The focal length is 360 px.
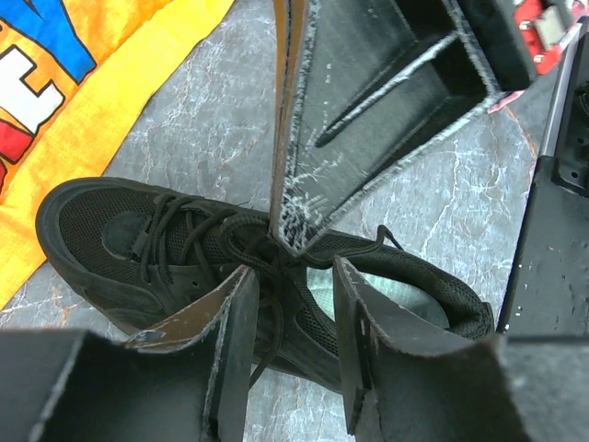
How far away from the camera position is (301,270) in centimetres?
18.0

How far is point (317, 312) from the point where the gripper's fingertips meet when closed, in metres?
0.036

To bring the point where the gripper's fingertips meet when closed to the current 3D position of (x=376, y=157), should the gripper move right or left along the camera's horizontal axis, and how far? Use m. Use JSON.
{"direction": "right", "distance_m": 0.026}

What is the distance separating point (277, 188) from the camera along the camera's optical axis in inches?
4.49

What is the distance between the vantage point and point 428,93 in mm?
113

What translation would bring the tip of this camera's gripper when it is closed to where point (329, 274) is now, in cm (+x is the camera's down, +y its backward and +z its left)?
(1.6, -8.9, -2.1)

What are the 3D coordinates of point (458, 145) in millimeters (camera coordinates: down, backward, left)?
(-71, -333, -147)

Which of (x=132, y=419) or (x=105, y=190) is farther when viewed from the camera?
(x=105, y=190)

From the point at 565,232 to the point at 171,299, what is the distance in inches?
12.77

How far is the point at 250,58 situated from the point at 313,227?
0.920 ft

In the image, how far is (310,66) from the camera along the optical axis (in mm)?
100

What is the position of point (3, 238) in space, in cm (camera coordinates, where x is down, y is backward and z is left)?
(1.1, -24.4, 20.3)

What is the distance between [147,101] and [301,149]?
0.262m

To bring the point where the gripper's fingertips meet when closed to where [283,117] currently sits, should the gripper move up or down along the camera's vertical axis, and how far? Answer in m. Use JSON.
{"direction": "up", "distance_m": 0.050}

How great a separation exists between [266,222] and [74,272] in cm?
12.3

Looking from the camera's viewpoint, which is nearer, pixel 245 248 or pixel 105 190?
pixel 245 248

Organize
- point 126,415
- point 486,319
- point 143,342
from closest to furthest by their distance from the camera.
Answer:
point 126,415, point 143,342, point 486,319

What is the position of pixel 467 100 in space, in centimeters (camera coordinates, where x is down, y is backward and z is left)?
(-3.7, -10.8, -5.1)

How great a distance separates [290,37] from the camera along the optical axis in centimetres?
10.7

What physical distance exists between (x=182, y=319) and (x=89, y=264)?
155 millimetres

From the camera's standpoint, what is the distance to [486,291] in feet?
0.948

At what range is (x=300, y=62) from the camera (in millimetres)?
98

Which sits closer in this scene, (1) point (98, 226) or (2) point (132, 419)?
(2) point (132, 419)

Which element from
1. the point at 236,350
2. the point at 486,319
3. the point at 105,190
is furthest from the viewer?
the point at 105,190

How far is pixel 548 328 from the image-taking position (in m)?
0.282

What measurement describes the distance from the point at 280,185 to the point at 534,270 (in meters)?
0.278

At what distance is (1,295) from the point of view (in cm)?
24.9
